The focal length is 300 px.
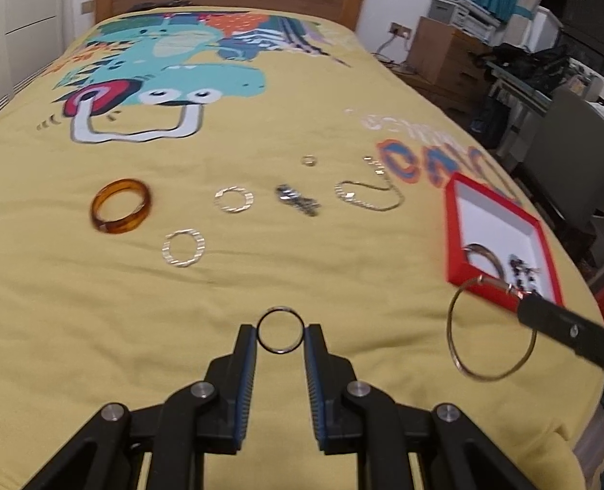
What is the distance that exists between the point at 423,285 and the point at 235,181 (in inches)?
9.69

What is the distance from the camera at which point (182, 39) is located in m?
0.84

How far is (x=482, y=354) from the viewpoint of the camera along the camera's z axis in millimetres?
258

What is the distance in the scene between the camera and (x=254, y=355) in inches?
3.99

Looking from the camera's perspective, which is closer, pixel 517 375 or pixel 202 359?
pixel 202 359

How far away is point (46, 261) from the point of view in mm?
223

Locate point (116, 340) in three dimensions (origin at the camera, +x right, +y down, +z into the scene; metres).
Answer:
(-0.152, 0.078, 0.202)

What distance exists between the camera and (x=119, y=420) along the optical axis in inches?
2.24

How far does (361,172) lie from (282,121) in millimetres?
165

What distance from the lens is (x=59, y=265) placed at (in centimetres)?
22.5

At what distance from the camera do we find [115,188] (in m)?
0.30

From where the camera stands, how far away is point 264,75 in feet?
2.07

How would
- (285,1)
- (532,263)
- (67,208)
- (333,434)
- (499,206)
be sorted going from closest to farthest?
(333,434) → (67,208) → (532,263) → (499,206) → (285,1)

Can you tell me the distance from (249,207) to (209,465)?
0.26m

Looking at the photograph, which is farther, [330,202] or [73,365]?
[330,202]

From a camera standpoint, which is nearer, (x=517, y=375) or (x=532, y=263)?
(x=517, y=375)

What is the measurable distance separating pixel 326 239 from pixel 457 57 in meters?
1.78

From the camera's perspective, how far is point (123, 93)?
0.47 metres

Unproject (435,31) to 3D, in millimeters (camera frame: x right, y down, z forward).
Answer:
(856, -1328, 1357)

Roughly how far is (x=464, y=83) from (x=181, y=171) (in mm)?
1889

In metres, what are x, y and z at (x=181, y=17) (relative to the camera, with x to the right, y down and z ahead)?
(-0.518, -1.041, 0.968)

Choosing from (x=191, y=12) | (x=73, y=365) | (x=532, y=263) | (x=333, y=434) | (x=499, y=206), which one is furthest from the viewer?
(x=191, y=12)

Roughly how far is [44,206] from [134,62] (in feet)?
2.03
